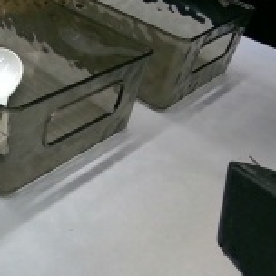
For my depth test, please say which of the spot at (x=37, y=127) and the spot at (x=227, y=66) is the farther object.
The spot at (x=227, y=66).

distance camera the spot at (x=98, y=126)
Roughly is fine.
32cm.

camera to the spot at (x=209, y=177) distance pls
Roughly is fine.
34cm.

What's the range from the camera to the spot at (x=109, y=71)? Roughly is fine.
28cm.

What's the range from the camera to the spot at (x=106, y=40)? Roughly is fine.
35cm.

Range to the spot at (x=106, y=144)? Roughly is fine.
34cm.

